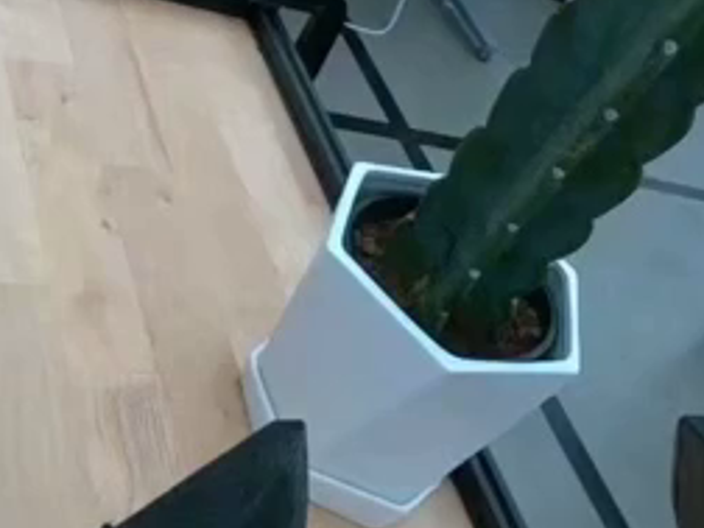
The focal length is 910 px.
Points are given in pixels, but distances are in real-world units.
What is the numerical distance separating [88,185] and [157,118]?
98 mm

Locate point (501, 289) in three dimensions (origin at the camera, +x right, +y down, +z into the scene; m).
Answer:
(0.067, 0.011, 0.401)

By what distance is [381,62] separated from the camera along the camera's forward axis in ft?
9.556

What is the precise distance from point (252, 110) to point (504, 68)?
2761 millimetres

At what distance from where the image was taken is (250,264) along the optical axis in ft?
1.862

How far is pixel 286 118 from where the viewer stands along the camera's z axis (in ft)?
2.306

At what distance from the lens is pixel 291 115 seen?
0.706 m

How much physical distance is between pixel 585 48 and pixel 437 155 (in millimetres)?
2331

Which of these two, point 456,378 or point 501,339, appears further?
point 501,339

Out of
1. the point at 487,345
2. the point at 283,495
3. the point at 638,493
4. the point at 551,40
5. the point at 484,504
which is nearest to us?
the point at 283,495

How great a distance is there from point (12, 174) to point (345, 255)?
0.240m

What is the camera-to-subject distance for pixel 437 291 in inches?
15.92

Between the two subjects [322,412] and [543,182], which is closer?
[543,182]

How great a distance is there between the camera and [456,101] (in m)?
2.965

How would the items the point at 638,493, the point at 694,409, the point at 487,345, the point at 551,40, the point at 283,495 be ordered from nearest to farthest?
1. the point at 283,495
2. the point at 551,40
3. the point at 487,345
4. the point at 638,493
5. the point at 694,409

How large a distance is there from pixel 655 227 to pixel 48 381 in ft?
9.212

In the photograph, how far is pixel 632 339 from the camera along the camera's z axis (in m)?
2.435

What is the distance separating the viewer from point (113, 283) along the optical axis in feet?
1.652

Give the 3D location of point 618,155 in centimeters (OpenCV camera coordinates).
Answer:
(10.5, -4.3, 35.2)

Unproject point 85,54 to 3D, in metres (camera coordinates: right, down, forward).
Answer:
(-0.183, -0.144, 0.640)

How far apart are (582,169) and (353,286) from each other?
0.348 ft

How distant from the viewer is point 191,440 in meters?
0.456
